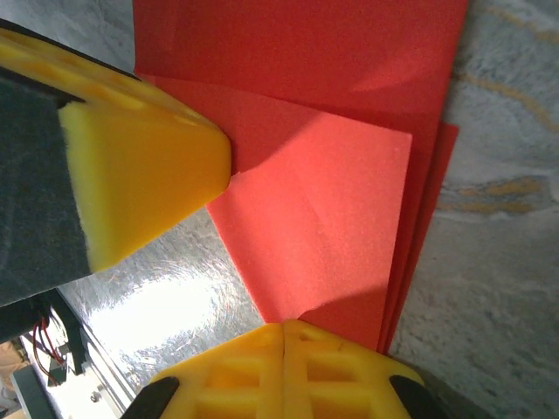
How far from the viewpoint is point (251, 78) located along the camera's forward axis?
79mm

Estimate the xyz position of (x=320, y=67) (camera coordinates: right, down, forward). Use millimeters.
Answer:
(8, -28, 66)

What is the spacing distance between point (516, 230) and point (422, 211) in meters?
0.014

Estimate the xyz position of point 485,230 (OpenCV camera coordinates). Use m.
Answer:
(0.033, 0.003, 0.054)

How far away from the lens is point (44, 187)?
0.205 ft

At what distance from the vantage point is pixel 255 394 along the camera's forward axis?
0.192ft

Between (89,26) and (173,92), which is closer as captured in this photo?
(173,92)

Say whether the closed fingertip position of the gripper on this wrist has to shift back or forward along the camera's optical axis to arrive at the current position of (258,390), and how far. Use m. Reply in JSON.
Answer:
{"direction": "back", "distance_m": 0.034}

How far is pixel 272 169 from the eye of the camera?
0.266ft

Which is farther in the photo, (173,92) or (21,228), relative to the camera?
(173,92)

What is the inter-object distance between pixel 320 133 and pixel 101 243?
0.050 meters

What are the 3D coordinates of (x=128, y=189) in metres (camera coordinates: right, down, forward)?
(-0.031, -0.004, 0.069)

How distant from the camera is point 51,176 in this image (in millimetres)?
62

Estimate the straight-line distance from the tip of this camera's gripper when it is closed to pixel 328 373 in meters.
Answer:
0.023

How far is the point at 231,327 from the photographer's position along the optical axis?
0.117m

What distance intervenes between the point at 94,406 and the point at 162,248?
0.960 feet

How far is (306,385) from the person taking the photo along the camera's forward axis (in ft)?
0.200

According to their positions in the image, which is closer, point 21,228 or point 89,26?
point 21,228

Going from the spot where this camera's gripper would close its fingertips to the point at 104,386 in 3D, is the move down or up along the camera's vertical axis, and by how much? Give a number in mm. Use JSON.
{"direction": "down", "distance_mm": 115}

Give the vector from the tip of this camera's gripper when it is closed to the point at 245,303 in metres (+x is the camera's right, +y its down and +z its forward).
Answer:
(-0.012, -0.006, 0.013)

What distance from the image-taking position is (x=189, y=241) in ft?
0.394

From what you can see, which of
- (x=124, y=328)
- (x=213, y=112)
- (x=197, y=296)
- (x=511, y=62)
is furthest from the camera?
(x=124, y=328)

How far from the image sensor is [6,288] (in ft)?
0.226

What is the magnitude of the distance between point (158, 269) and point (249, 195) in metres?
0.076

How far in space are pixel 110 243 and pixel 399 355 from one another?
6.5 centimetres

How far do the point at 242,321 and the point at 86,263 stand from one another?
0.055 m

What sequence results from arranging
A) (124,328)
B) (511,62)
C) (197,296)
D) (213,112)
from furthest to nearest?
(124,328)
(197,296)
(213,112)
(511,62)
